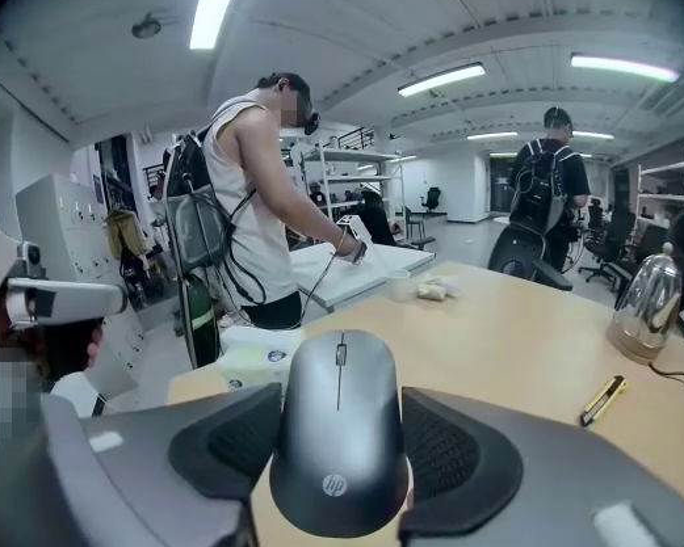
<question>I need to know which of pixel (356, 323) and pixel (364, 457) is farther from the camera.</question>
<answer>Pixel (356, 323).</answer>
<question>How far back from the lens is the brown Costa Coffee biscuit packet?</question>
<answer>Brown Costa Coffee biscuit packet not visible.</answer>
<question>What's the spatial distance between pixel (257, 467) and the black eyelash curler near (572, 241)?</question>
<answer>Not in the image.</answer>
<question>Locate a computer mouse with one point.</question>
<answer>(340, 428)</answer>
